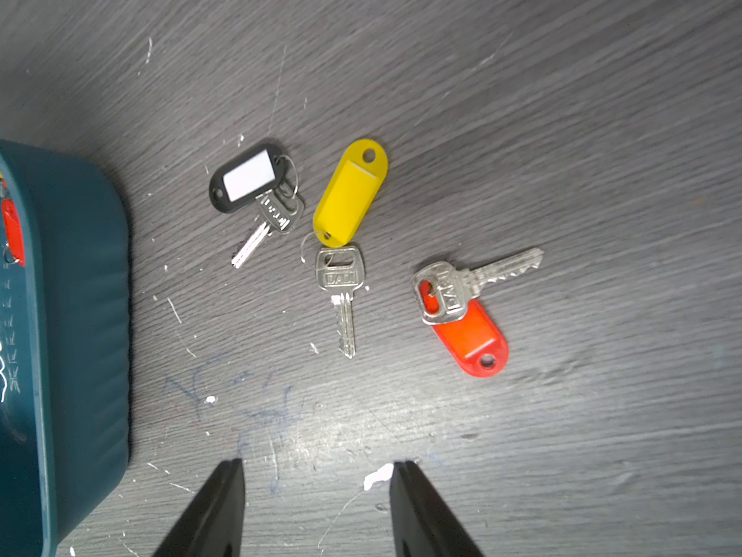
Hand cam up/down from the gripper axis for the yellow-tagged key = up
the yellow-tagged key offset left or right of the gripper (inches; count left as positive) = -0.5
